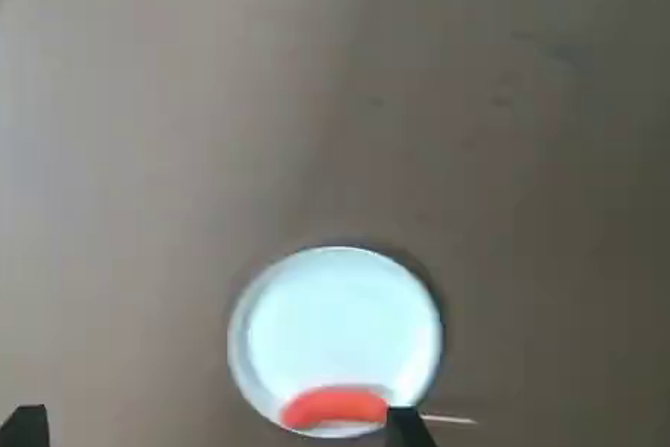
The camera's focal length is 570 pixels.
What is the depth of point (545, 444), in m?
0.547
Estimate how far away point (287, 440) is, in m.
0.545
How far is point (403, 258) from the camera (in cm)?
50.9
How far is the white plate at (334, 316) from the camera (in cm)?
50.5
